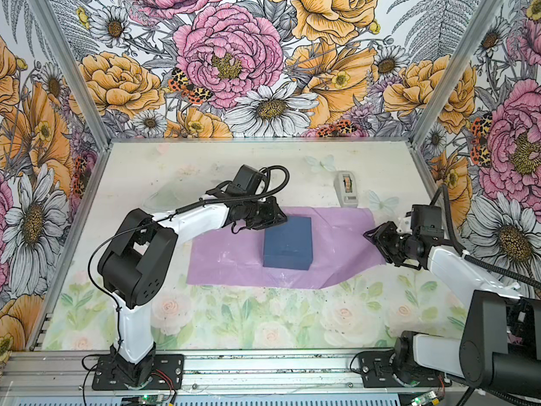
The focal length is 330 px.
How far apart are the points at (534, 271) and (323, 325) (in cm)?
51.1
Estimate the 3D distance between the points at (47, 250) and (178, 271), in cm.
37.9
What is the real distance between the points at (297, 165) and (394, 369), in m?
0.658
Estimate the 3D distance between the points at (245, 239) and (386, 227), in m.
0.390
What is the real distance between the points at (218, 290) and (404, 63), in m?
0.898
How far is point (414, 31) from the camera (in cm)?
98.0
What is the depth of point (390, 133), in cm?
129.4
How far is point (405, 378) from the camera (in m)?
0.707
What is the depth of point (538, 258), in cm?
76.5
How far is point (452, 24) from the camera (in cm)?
95.4
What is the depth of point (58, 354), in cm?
79.1
